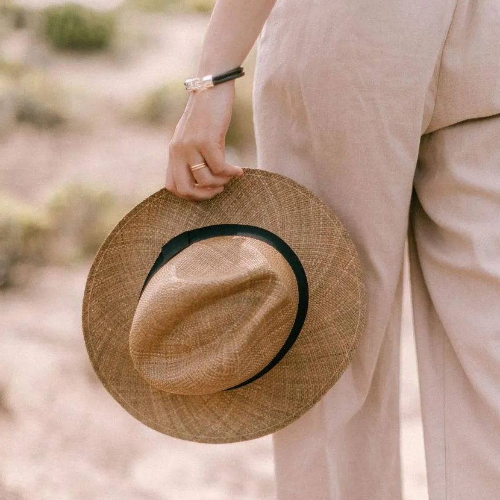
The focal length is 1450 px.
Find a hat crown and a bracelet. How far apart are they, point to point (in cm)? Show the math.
Hat crown: pixel (214, 315), depth ~ 154.5 cm
Bracelet: pixel (212, 79), depth ~ 150.3 cm
Difference across the image ~ 24.3 cm
Depth difference = 154.5 - 150.3 = 4.2 cm
Distance = sqrt(difference across the image**2 + depth difference**2) = sqrt(24.3**2 + 4.2**2) = 24.7 cm
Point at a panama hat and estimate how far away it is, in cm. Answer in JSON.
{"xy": [224, 309], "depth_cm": 154.6}
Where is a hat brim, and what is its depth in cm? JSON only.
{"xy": [296, 364], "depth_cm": 160.6}
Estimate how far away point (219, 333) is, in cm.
154.6
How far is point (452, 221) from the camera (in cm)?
153.6
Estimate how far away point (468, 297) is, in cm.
154.9
